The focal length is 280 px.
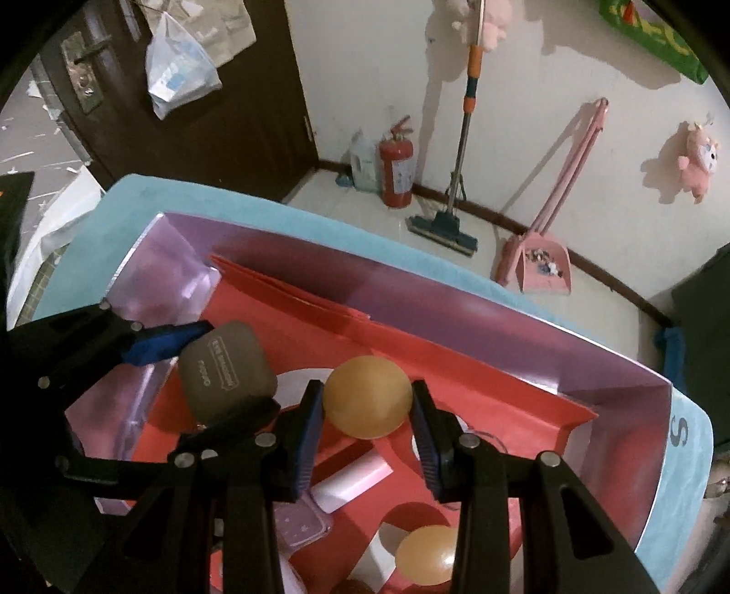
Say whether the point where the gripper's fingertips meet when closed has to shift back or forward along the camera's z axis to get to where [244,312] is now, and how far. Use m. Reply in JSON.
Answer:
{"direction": "forward", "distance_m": 0.047}

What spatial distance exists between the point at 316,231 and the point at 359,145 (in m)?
0.975

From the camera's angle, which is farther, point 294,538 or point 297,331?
point 297,331

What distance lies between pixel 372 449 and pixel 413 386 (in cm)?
4.6

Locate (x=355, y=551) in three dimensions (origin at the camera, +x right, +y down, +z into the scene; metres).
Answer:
(-0.006, 0.132, 0.117)

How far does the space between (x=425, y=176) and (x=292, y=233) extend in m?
1.030

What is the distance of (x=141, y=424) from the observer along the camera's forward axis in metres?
0.149

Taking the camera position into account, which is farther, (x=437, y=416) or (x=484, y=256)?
(x=484, y=256)

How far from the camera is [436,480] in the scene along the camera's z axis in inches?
2.68

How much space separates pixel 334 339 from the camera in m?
0.163

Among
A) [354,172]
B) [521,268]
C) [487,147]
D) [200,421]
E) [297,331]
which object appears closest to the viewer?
[200,421]

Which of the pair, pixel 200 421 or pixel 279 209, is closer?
pixel 200 421

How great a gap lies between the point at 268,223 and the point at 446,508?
236 millimetres

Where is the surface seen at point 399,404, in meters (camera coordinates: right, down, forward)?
(0.014, 0.035, 0.108)

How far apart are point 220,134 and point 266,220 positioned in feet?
2.618

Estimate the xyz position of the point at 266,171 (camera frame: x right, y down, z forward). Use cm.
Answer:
(-40.4, -59.3, 97.9)

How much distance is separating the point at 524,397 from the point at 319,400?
10.5 centimetres

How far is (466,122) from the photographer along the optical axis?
0.601 meters

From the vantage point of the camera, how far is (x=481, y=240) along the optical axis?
104.1cm

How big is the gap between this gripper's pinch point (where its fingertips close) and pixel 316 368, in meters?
0.043

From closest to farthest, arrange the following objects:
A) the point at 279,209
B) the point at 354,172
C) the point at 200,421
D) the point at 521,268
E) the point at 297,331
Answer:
the point at 200,421, the point at 297,331, the point at 279,209, the point at 521,268, the point at 354,172

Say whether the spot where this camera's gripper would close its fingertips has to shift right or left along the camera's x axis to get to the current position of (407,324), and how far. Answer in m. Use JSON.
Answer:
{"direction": "right", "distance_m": 0.020}

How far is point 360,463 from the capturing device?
12.6 cm

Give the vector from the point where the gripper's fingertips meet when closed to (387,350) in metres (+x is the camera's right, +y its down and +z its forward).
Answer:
(0.011, -0.018, 0.023)

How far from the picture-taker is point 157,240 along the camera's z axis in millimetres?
142

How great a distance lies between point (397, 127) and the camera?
0.834 metres

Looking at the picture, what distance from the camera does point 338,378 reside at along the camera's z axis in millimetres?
116
